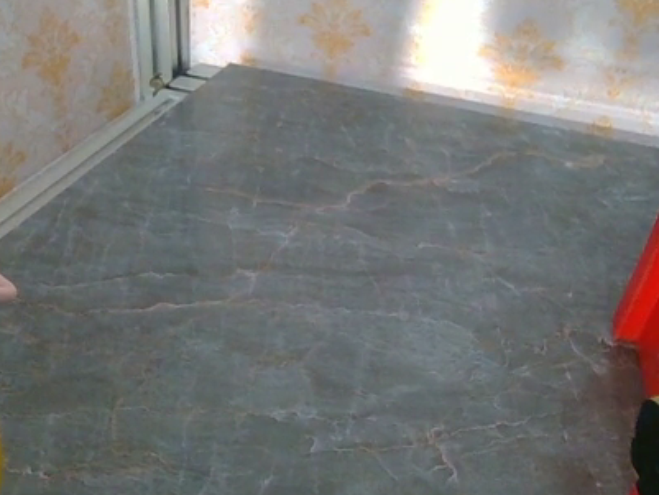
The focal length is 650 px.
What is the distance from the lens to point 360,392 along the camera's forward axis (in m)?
0.253

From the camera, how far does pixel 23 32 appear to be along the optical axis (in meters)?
0.397

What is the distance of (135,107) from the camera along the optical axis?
0.504 meters

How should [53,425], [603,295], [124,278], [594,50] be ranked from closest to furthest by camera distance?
1. [53,425]
2. [124,278]
3. [603,295]
4. [594,50]

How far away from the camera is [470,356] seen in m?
0.274

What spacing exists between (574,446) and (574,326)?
0.066 metres

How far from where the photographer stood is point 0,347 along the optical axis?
0.254 meters

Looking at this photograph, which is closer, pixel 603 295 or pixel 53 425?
pixel 53 425

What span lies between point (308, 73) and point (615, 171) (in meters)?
0.248

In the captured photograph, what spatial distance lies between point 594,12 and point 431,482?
357 mm

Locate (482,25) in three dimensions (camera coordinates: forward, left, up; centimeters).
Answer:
(46.8, -11.2, 16.3)

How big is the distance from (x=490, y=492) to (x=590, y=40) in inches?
13.68

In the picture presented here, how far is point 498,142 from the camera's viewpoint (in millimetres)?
434

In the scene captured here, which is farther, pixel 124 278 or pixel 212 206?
pixel 212 206

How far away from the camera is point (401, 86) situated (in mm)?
509

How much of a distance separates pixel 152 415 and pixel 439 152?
10.07 inches

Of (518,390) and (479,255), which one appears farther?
(479,255)

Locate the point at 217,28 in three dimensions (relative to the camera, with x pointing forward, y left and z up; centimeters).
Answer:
(52.8, 9.4, 18.4)

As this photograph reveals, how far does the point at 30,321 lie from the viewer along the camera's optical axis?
0.267 meters

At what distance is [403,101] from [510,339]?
0.245 meters

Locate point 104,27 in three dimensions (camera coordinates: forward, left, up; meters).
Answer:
(0.474, 0.172, 0.168)

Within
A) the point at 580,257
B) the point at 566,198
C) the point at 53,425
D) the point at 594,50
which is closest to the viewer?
the point at 53,425

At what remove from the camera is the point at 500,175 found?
39.8 centimetres
